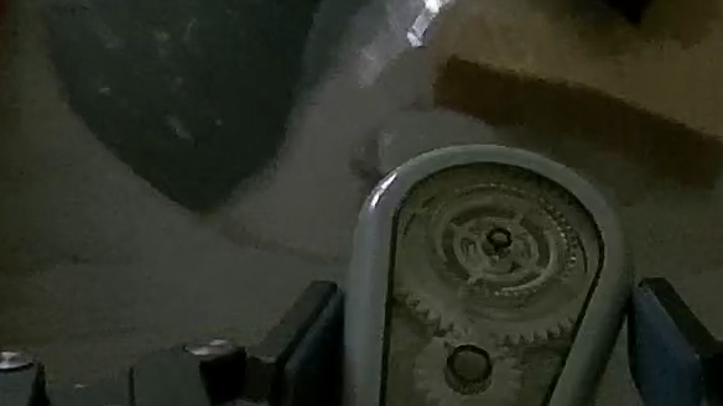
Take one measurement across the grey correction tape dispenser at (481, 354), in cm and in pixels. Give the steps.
True span ~ 4.0 cm
Opposite edges: (345, 328), (601, 377)
Apparent span = sqrt((601 - 345)**2 + (377 - 328)**2) = 261 px
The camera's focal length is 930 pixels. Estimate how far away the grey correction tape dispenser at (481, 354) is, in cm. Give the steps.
Distance = focal length * true span / apparent span = 930 * 4.0 / 261 = 14.3 cm
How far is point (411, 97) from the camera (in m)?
0.29
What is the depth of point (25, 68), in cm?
26.7
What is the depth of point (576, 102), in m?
0.29
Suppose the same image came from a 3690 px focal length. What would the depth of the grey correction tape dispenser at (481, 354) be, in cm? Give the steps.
Distance = focal length * true span / apparent span = 3690 * 4.0 / 261 = 56.6 cm
